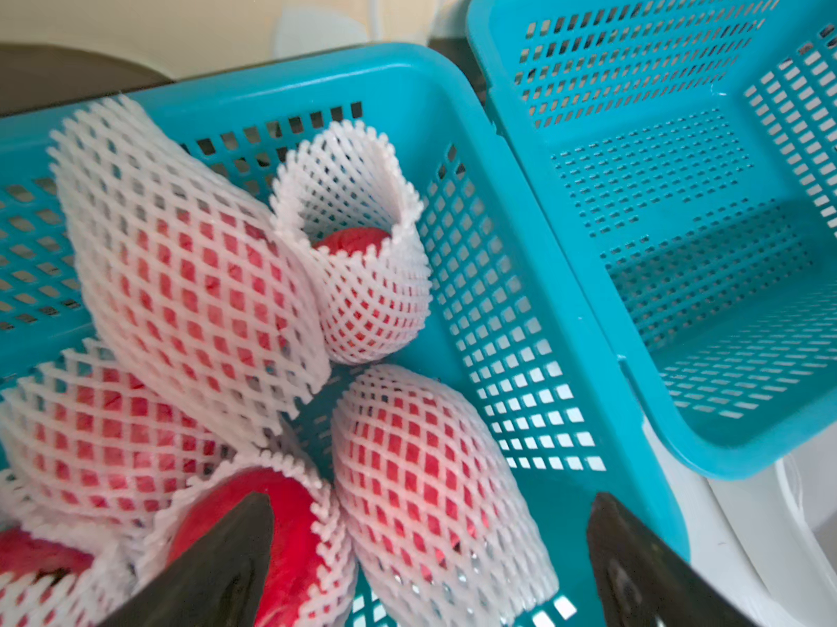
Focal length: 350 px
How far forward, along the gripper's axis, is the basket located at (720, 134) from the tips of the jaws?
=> 31.9 cm
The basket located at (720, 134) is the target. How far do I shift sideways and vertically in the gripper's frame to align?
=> 28.6 cm to the right; 7.9 cm up
